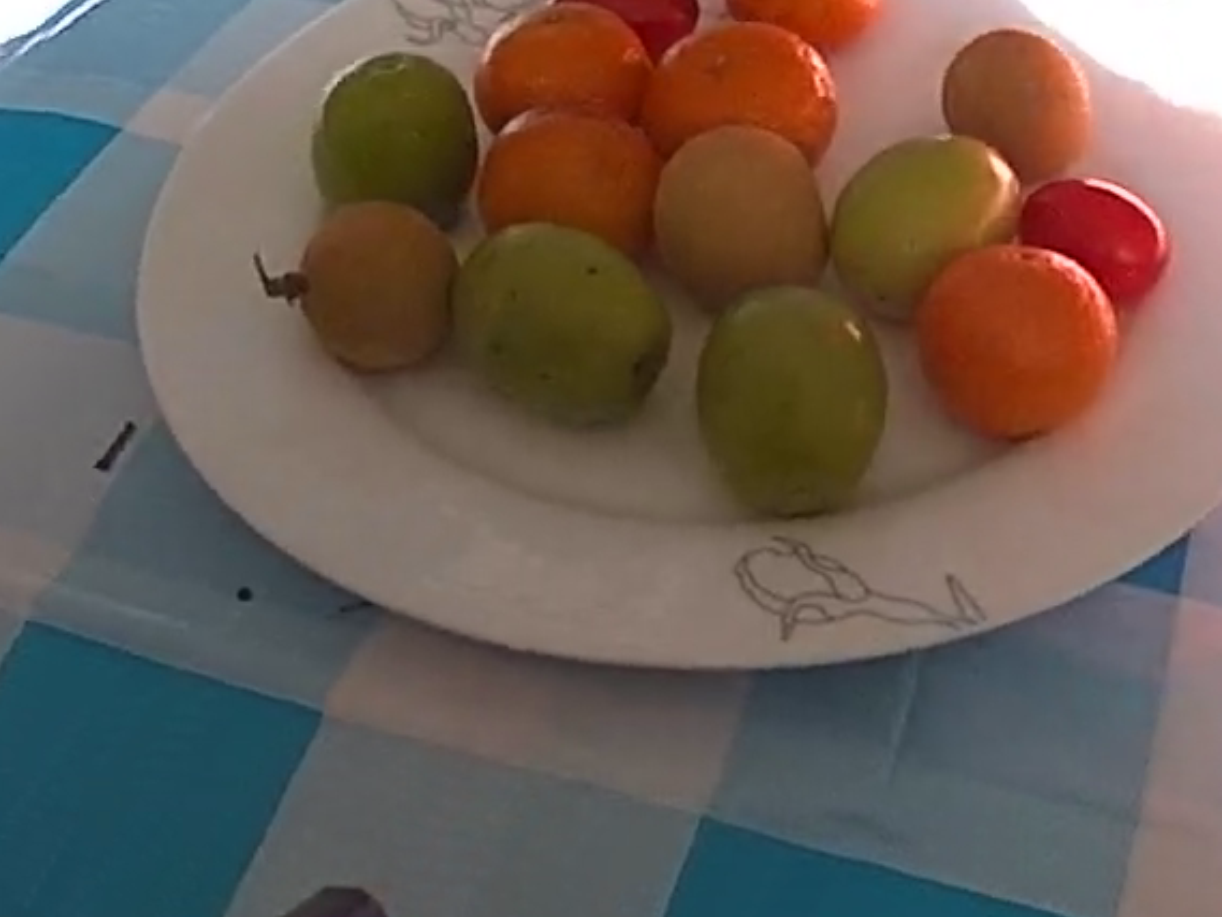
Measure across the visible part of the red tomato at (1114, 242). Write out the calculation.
Physical size ≈ 2.5 cm
Edge pixels: (1037, 189), (1163, 275)
Apparent size = √((1163 − 1037)² + (275 − 189)²) = 153 px
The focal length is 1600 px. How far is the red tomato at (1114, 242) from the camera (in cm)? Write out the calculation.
Distance = focal length × physical size / apparent size = 1600 × 2.5 / 153 = 26.1 cm
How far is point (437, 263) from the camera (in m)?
0.242
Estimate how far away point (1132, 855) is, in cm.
20.9
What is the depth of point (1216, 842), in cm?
21.1
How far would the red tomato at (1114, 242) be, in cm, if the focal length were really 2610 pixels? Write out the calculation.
Distance = focal length × physical size / apparent size = 2610 × 2.5 / 153 = 42.6 cm
